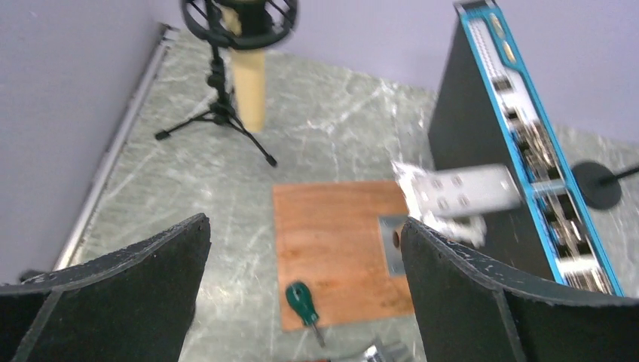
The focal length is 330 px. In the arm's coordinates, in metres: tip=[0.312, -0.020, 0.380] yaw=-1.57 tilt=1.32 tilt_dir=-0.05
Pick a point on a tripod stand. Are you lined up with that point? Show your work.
Tripod stand: at (219, 113)
Spot straight below the gripper: (262, 296)
Error right in the image ≈ -0.091 m
Error up in the image ≈ 0.260 m
Image right, in the arm's axes = (cos(yaw), sin(yaw)) = (cos(-1.57), sin(-1.57)) = (0.001, -1.000)
Image up, in the arm's axes = (-sin(yaw), cos(yaw)) = (1.000, 0.001)
Move = error right × image right + error up × image up = -0.091 × (0.001, -1.000) + 0.260 × (1.000, 0.001) = (0.260, 0.091) m
Target = tip + move = (0.312, -0.020) + (0.260, 0.091) = (0.572, 0.071) m
Distance to move = √(0.260² + 0.091²) = 0.275 m
Lined up (within 0.02 m)? 0.275 ≥ 0.02, so no
